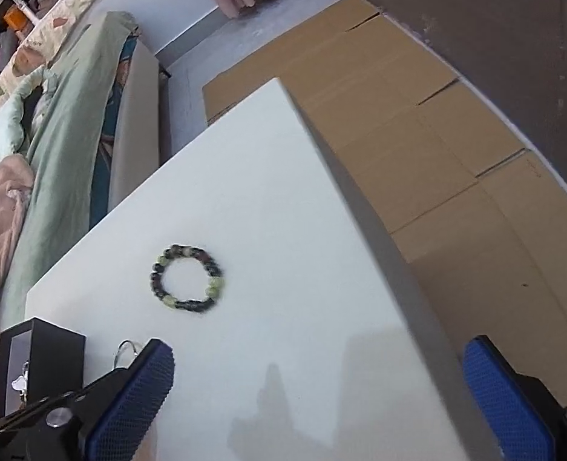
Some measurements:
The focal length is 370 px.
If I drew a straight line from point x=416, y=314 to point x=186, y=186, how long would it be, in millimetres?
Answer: 219 mm
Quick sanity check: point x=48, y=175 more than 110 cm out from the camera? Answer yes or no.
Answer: No
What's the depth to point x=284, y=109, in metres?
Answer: 0.292 m
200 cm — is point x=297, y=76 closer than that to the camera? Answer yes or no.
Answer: Yes
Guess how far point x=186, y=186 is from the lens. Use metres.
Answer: 0.322 m
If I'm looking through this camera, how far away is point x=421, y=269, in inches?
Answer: 24.6 in
